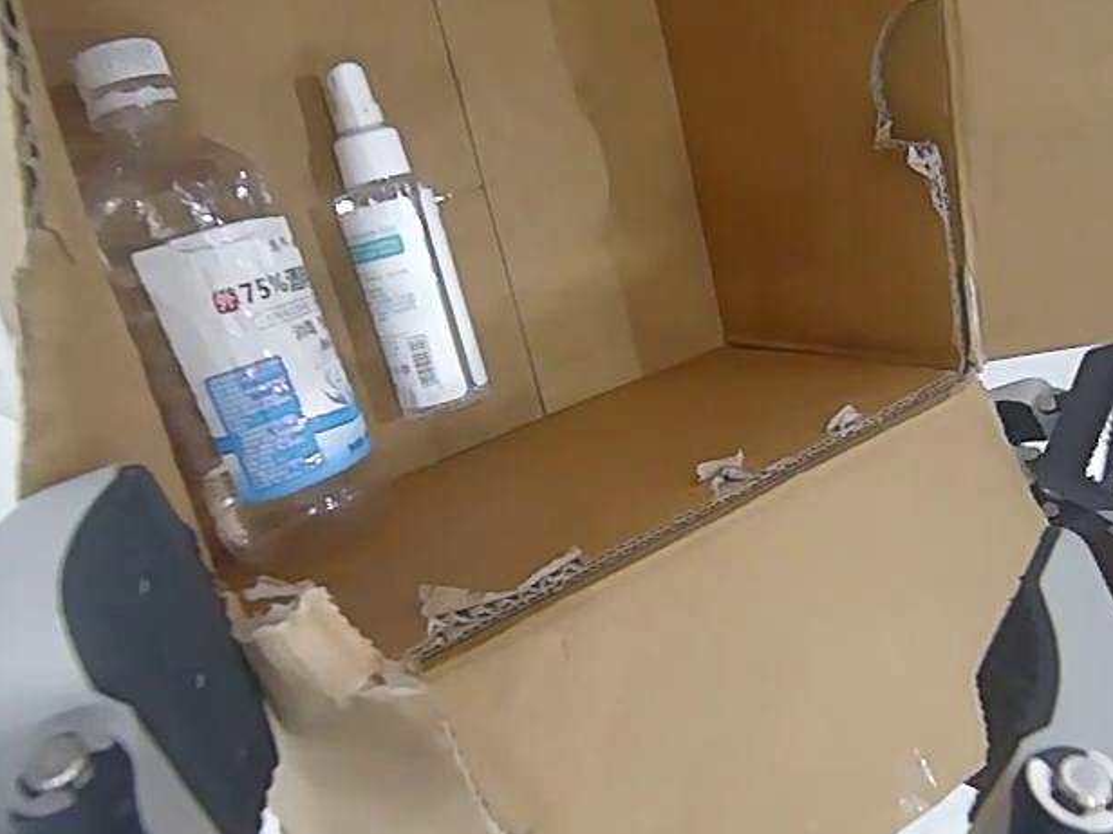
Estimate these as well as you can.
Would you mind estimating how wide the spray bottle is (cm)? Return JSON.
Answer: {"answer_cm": 3.8}
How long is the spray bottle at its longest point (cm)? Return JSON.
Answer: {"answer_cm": 13.6}
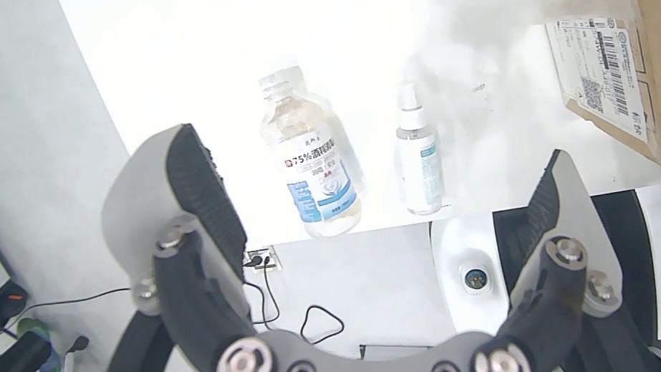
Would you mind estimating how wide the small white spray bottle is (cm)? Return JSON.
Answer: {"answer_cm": 3.8}
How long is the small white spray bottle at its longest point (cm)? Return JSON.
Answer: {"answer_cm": 13.9}
